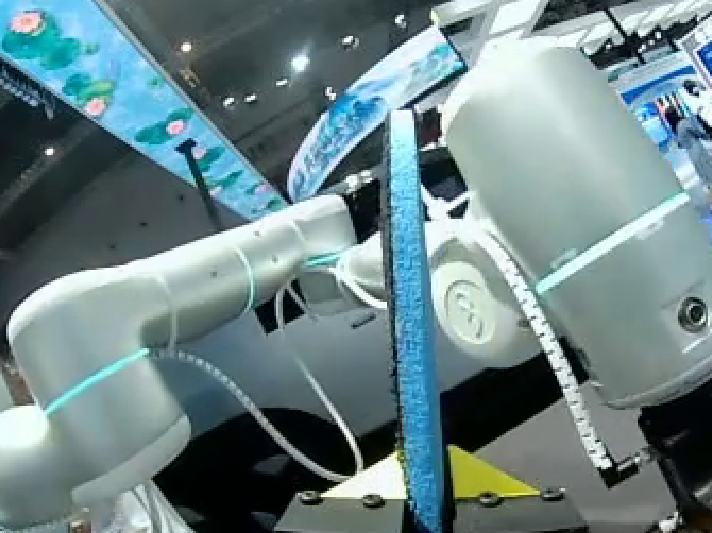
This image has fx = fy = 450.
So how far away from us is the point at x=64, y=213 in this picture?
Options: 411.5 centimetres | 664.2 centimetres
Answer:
664.2 centimetres
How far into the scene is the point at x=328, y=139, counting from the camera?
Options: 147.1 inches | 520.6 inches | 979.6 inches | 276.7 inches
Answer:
276.7 inches
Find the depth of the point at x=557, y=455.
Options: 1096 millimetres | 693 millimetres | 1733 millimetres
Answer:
693 millimetres
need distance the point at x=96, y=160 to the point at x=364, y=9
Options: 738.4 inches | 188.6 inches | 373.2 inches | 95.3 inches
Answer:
188.6 inches
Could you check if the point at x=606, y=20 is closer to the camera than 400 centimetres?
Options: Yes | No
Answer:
No
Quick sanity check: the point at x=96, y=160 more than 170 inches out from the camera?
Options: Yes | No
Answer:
Yes
